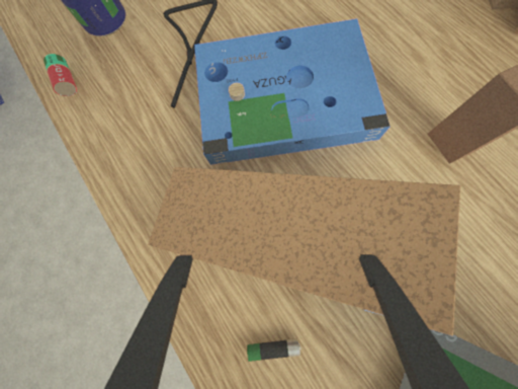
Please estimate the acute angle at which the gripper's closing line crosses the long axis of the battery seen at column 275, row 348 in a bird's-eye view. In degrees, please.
About 7 degrees.

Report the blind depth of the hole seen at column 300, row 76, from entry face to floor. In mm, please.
About 6 millimetres.

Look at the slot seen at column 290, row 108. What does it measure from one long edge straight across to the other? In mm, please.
About 23 millimetres.

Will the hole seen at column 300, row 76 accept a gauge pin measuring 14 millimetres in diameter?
Yes.

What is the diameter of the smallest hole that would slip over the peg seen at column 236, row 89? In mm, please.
About 18 millimetres.

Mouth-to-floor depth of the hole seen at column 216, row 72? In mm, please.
About 20 millimetres.

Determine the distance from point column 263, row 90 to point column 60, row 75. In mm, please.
About 265 millimetres.

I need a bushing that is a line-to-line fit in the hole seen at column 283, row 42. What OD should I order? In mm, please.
About 21 millimetres.

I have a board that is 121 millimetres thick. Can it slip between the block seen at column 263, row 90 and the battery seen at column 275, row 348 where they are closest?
Yes.

